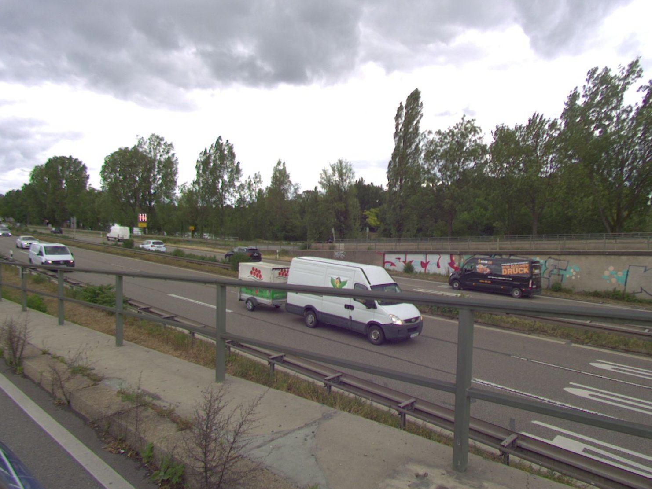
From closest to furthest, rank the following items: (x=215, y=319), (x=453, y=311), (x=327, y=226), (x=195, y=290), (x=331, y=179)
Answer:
(x=215, y=319), (x=453, y=311), (x=195, y=290), (x=331, y=179), (x=327, y=226)

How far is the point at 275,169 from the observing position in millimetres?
80398

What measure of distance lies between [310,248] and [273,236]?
21587 mm

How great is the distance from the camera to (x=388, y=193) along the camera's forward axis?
57.6 metres

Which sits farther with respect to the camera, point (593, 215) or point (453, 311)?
point (593, 215)

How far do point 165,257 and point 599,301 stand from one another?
35793 millimetres

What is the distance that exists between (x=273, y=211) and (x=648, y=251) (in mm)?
56704

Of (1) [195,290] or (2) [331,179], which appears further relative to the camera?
(2) [331,179]

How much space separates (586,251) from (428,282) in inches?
455

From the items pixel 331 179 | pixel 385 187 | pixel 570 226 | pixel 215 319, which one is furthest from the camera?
pixel 331 179

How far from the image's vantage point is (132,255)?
1836 inches

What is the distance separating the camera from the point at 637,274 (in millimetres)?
27317

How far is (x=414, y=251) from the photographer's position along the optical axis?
46945 millimetres

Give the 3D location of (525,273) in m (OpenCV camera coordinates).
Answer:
(12.68, 1.82, 27.21)

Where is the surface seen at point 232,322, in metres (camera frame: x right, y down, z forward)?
(-3.81, 3.10, 18.23)

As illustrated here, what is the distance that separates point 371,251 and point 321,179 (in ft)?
59.9

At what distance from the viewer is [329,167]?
216 ft

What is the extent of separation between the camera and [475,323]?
19.2m

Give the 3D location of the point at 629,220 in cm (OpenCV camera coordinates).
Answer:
(3012, -230, 4180)

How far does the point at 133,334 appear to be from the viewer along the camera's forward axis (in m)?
15.6

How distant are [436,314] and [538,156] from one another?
2608cm

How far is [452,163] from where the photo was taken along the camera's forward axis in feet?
147

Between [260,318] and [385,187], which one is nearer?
[260,318]
